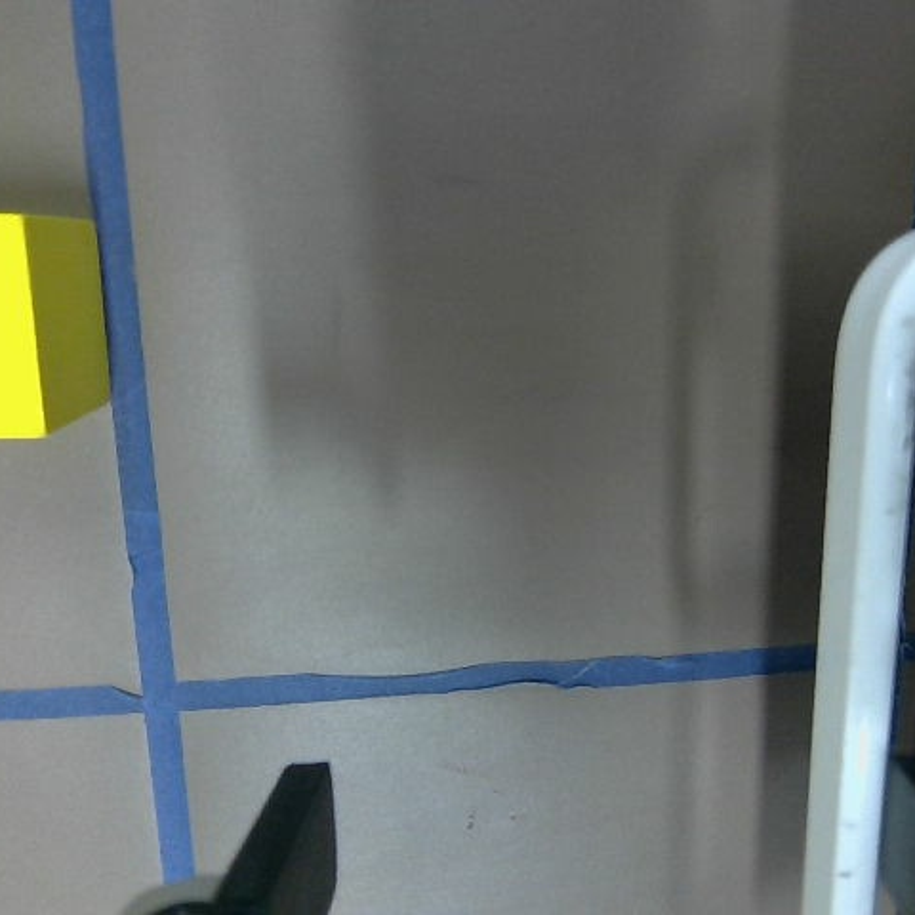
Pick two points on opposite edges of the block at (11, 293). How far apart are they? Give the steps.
True span ~ 5.0 cm
Edges: (11, 214), (11, 437)
Span in the image = 437 - 214 = 223 px
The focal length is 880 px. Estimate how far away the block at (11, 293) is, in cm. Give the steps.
Depth = focal length * true span / span in the image = 880 * 5.0 / 223 = 19.7 cm
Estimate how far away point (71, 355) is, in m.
0.222
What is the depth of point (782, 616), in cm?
29.9
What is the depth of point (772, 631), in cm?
29.9
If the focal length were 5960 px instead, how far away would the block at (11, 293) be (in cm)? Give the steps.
Depth = focal length * true span / span in the image = 5960 * 5.0 / 223 = 133.6 cm
